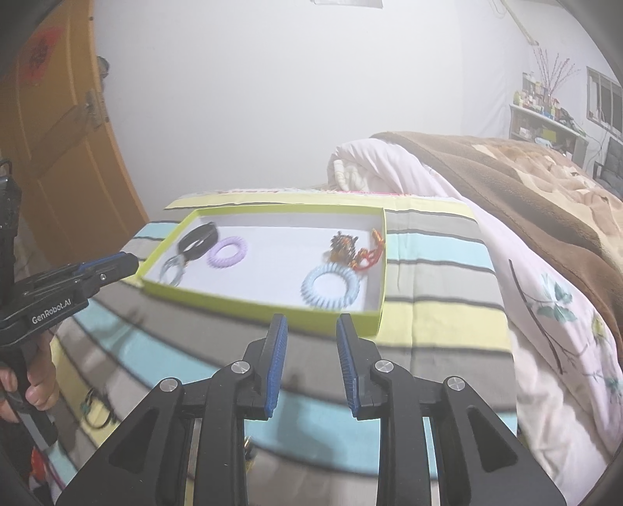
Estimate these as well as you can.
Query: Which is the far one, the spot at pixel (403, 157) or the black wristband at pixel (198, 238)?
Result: the spot at pixel (403, 157)
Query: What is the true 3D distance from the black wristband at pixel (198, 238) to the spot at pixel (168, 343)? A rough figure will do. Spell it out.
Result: one hundred sixty-four millimetres
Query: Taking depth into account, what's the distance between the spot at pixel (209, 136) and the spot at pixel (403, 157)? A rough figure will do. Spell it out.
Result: one thousand four millimetres
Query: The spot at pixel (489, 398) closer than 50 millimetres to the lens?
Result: no
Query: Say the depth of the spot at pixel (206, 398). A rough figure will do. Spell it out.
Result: sixty-two millimetres
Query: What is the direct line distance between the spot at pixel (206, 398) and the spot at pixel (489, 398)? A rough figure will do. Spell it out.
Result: one hundred eighty-eight millimetres
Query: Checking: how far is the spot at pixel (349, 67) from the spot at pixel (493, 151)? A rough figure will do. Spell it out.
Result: eight hundred seventy-seven millimetres
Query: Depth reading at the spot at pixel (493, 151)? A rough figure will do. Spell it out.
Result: five hundred three millimetres
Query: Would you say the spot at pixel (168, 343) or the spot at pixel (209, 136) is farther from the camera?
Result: the spot at pixel (209, 136)
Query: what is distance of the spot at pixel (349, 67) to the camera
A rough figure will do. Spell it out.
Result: nine hundred thirty-six millimetres
